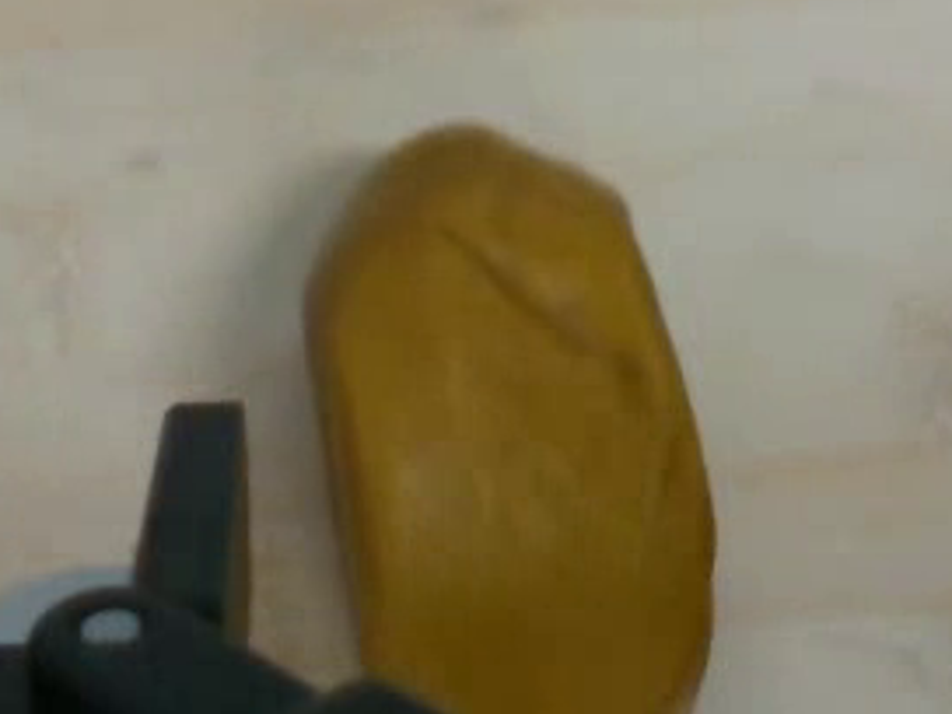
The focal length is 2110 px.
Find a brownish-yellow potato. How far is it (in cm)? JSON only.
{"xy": [519, 488], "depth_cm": 26.5}
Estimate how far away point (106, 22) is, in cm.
32.8
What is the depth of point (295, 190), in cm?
32.4
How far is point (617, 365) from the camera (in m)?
0.273
